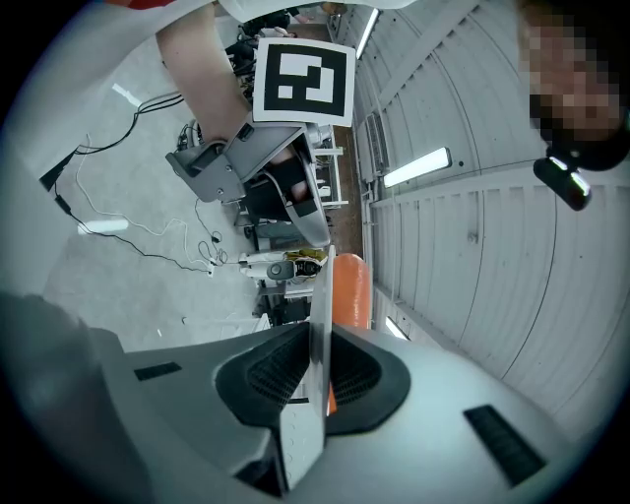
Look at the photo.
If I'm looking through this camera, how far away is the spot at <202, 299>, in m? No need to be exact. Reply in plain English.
1.3 m from the camera.
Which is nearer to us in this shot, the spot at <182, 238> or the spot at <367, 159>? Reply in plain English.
That's the spot at <182, 238>.
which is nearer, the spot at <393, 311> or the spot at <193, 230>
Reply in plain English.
The closer one is the spot at <193, 230>.
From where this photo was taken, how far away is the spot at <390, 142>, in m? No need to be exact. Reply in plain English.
Around 2.3 m.
